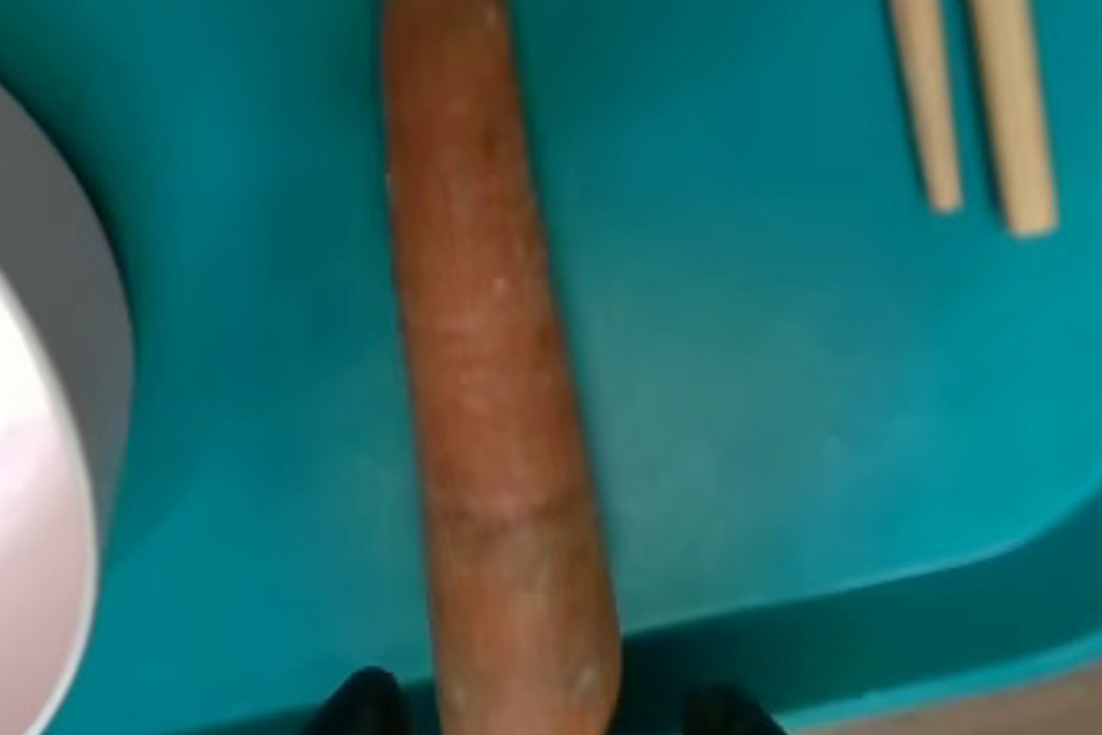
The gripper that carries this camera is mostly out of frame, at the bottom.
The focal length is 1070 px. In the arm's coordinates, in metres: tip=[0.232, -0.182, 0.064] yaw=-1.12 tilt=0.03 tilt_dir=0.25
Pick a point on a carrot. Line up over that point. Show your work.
Carrot: at (516, 556)
Where the gripper would land: (542, 461)
Gap right in the image ≈ -0.004 m
Gap up in the image ≈ -0.013 m
Image right, in the arm's axes = (cos(yaw), sin(yaw)) = (cos(-1.12), sin(-1.12)) = (0.436, -0.900)
Image up, in the arm's axes = (-sin(yaw), cos(yaw)) = (0.900, 0.436)
Move = gap right × image right + gap up × image up = -0.004 × (0.436, -0.900) + (-0.013) × (0.900, 0.436) = (-0.013, -0.002) m
Target = tip + move = (0.232, -0.182) + (-0.013, -0.002) = (0.219, -0.184) m
Distance to move = √((-0.013)² + (-0.002)²) = 0.013 m
Already lined up (within 0.02 m)? 0.013 < 0.02, so yes
